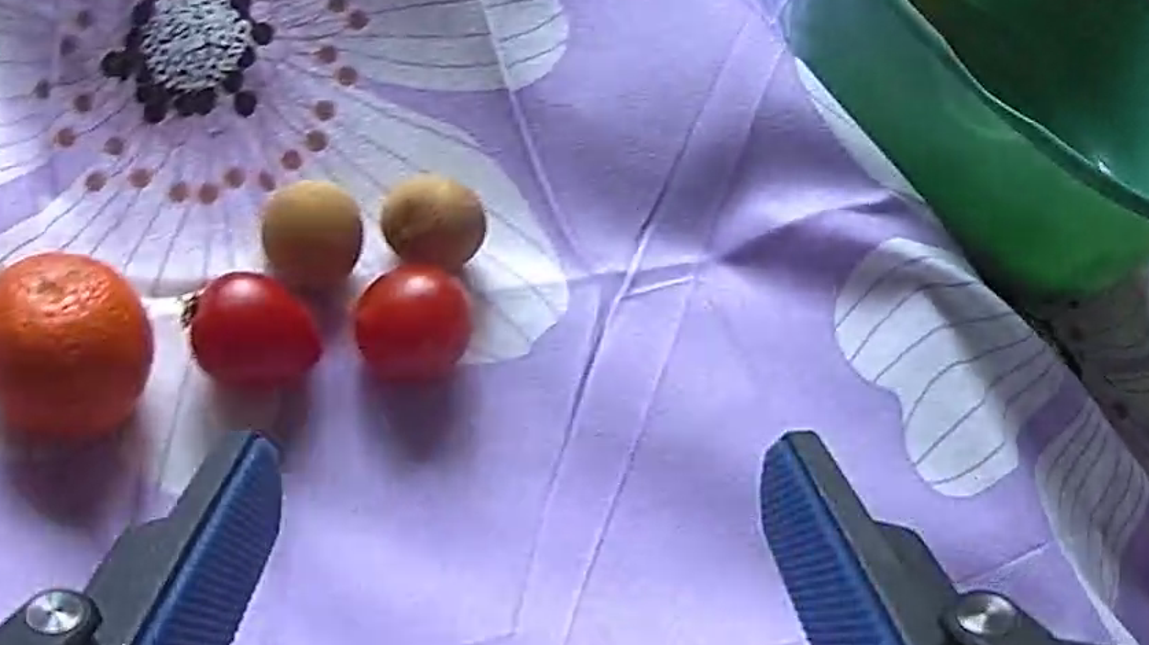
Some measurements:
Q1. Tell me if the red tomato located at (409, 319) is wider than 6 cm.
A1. no

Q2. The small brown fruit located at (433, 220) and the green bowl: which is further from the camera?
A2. It's the green bowl.

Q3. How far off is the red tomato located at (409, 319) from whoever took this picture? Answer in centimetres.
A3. The red tomato located at (409, 319) sits about 19.0 cm away.

